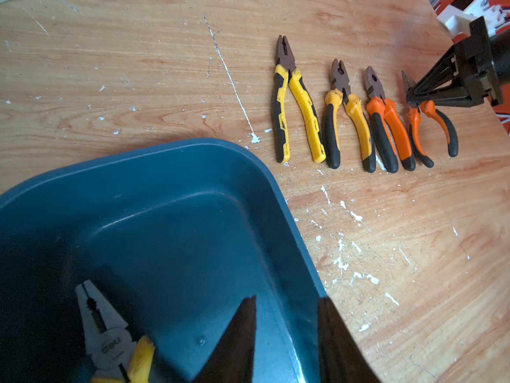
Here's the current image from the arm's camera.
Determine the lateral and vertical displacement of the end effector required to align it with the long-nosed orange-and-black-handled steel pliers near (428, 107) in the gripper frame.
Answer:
right by 8.5 inches, then up by 1.7 inches
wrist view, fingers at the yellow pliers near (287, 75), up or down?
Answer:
up
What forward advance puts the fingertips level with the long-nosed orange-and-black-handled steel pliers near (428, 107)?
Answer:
roughly 10.7 inches
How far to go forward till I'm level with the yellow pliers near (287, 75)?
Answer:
roughly 9.3 inches
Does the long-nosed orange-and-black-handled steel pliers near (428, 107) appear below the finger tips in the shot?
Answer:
no
